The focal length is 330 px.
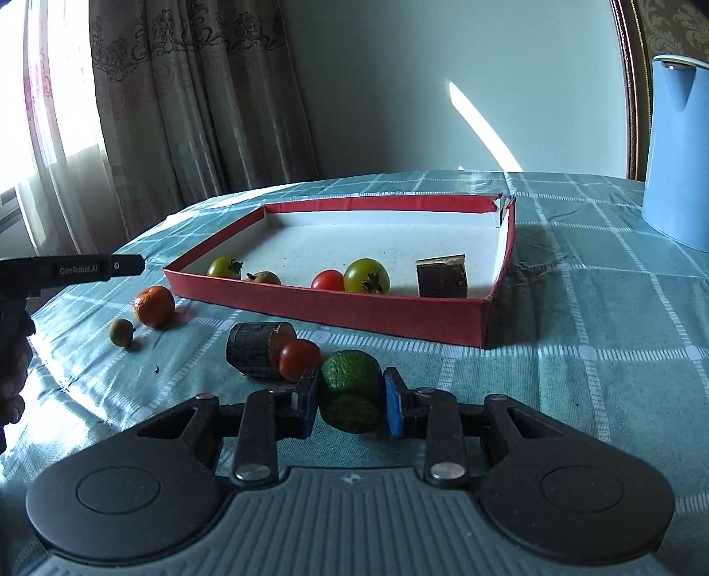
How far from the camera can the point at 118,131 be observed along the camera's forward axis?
742 mm

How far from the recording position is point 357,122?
1.166 m

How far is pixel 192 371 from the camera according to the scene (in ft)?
0.722

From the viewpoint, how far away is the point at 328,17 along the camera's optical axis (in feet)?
3.136

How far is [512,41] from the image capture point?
68.4 centimetres

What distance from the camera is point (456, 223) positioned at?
33.5cm

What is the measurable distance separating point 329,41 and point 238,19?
15.16 inches

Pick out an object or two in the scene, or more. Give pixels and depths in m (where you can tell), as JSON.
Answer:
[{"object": "small brown fruit", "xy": [264, 277]}, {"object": "red box", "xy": [336, 305], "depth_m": 0.217}, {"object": "small green fruit", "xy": [121, 331], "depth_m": 0.247}, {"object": "green avocado", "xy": [352, 390], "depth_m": 0.123}, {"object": "worktop", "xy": [576, 377], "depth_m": 0.150}]

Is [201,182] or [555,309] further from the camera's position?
[201,182]

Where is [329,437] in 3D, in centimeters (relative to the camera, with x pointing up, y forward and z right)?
(-7.2, 15.7, -1.0)

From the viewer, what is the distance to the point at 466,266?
0.270m

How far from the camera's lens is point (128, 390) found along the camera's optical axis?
0.681ft

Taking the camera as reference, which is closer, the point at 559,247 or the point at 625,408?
the point at 625,408

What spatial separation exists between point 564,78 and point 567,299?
0.899 m

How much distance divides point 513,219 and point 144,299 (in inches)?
13.49

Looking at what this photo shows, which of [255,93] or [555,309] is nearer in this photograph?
[555,309]

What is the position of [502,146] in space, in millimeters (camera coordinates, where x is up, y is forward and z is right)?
(476, 906, 486)

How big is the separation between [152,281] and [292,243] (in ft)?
0.653
